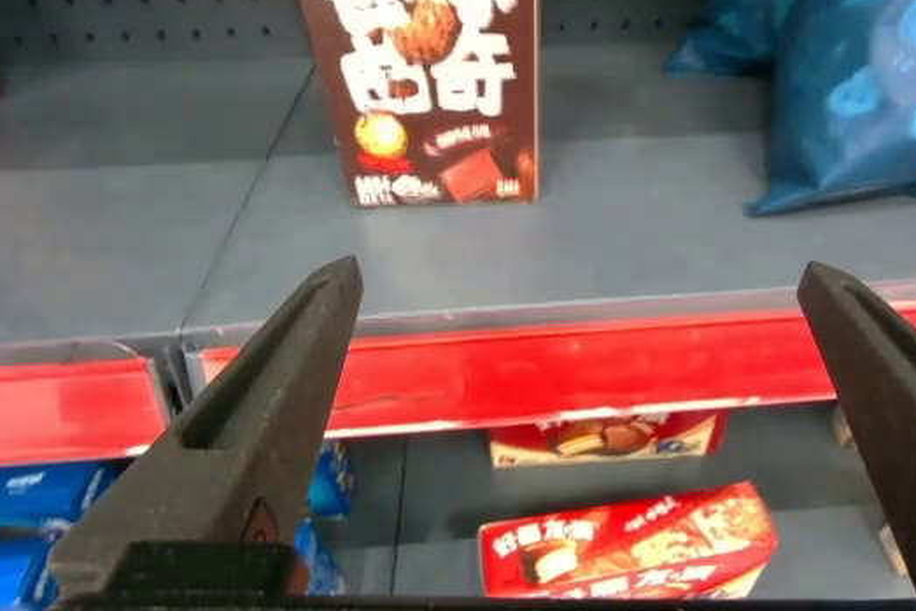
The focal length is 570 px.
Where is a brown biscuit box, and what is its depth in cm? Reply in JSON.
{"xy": [424, 42], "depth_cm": 22.5}
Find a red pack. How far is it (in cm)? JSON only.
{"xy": [676, 547], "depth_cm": 46.7}
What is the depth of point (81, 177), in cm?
30.2
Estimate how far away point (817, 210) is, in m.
0.272
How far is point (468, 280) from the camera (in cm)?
23.6
